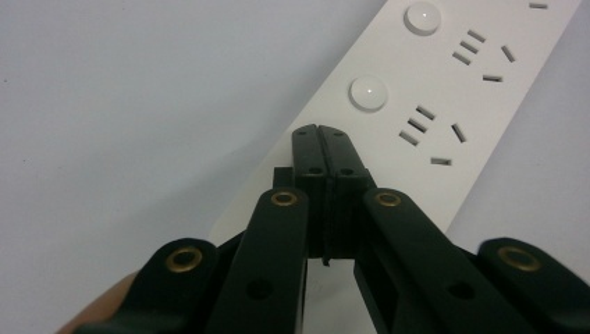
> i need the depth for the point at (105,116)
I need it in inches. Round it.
Around 6 inches.
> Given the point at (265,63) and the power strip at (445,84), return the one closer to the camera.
The power strip at (445,84).
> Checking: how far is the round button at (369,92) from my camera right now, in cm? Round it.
Around 12 centimeters.
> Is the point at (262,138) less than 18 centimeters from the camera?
Yes.
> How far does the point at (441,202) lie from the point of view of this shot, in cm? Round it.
Around 11 centimeters.
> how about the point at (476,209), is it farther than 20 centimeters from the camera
No.
